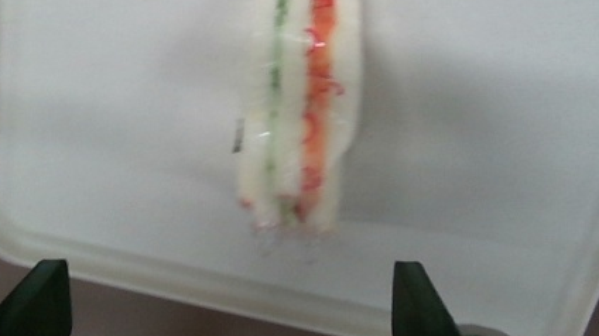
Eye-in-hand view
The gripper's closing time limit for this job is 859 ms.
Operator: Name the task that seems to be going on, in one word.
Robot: Picking
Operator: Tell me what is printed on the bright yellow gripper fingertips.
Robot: The gripper fingertips are black, not bright yellow, and no printing is visible on them.
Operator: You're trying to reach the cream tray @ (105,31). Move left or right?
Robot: left
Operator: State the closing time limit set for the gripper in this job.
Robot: The gripper's closing time limit is 859 ms.
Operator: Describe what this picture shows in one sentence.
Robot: A plastic-wrapped sandwich with green and orange-red filling lies in a white tray, with two dark gripper fingertips at the bottom of the view.
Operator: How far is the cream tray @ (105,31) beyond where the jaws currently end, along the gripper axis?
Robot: 6.2 inches
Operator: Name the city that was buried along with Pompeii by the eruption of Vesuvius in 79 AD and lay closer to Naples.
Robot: Herculaneum
